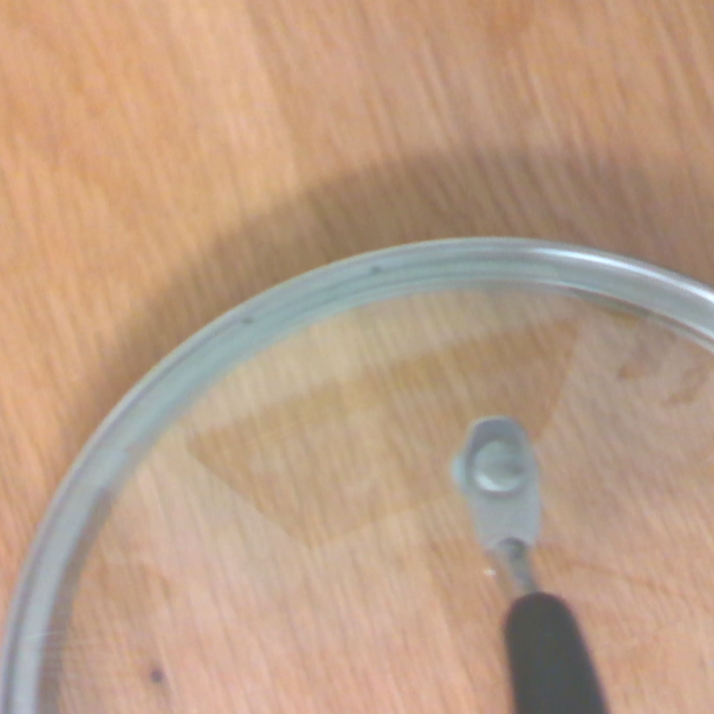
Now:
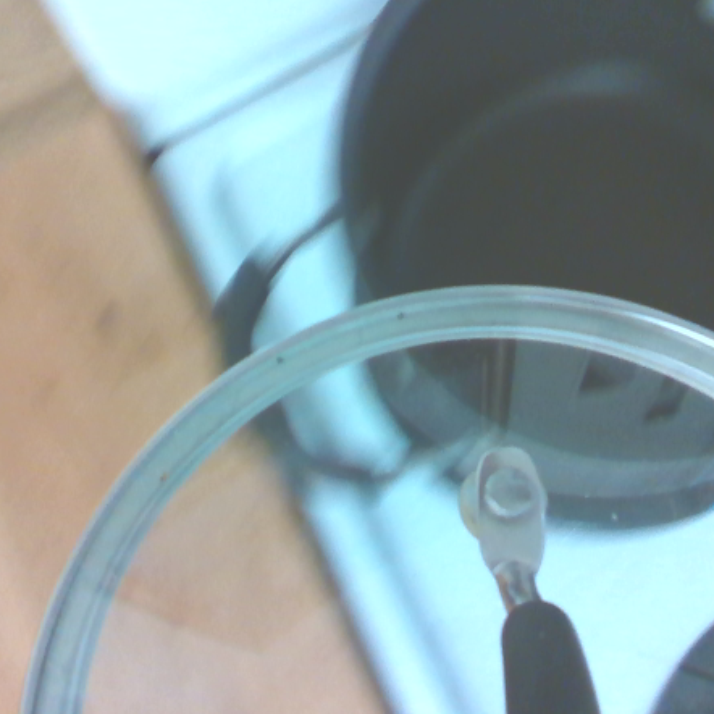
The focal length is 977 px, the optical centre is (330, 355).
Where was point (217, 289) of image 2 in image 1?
out of view
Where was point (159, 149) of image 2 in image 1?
out of view
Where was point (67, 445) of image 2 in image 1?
out of view
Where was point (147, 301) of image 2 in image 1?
out of view
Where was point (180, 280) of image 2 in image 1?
out of view
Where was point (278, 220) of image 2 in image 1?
out of view
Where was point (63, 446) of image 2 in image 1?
out of view
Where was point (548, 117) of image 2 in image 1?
out of view
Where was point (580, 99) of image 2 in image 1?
out of view
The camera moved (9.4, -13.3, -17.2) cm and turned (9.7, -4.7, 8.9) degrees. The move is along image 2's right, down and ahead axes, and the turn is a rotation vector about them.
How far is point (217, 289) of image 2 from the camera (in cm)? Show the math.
Same point in image 1: out of view, so can't triangulate
Depth by eye: about 38.6 cm
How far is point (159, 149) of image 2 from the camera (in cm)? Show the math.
Same point in image 1: out of view, so can't triangulate
Depth by eye: about 40.2 cm
